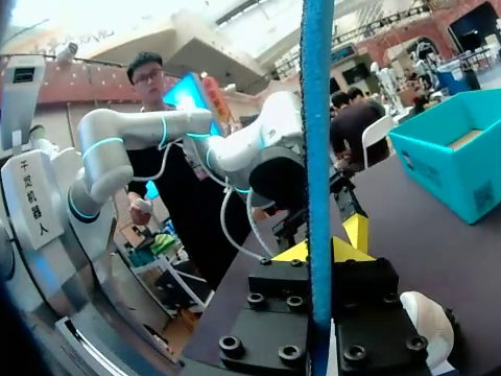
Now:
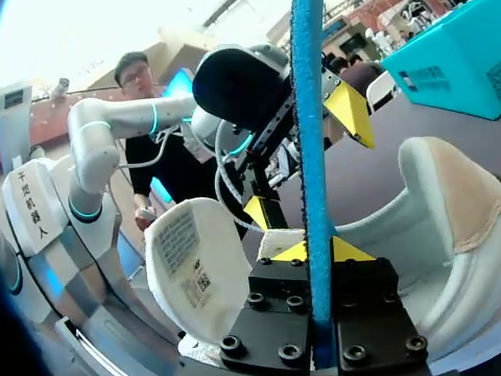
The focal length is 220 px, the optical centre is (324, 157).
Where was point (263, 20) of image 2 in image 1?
[275, 30]
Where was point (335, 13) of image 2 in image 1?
[345, 38]
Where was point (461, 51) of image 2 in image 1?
[459, 174]
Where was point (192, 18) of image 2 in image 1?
[207, 12]
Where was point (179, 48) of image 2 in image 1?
[188, 39]
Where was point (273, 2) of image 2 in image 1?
[288, 16]
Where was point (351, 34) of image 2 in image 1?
[356, 63]
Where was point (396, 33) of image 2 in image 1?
[400, 70]
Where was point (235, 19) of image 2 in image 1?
[248, 23]
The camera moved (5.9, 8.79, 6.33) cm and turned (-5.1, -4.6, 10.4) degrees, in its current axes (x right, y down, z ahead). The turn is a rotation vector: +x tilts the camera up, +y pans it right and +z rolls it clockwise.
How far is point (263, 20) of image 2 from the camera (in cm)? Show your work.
Match in image 1: (275, 30)
Lens distortion: too large to triangulate
Depth ≈ 634.1 cm
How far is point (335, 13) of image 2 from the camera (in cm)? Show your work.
Match in image 1: (345, 38)
Lens distortion: too large to triangulate
Depth ≈ 641.6 cm
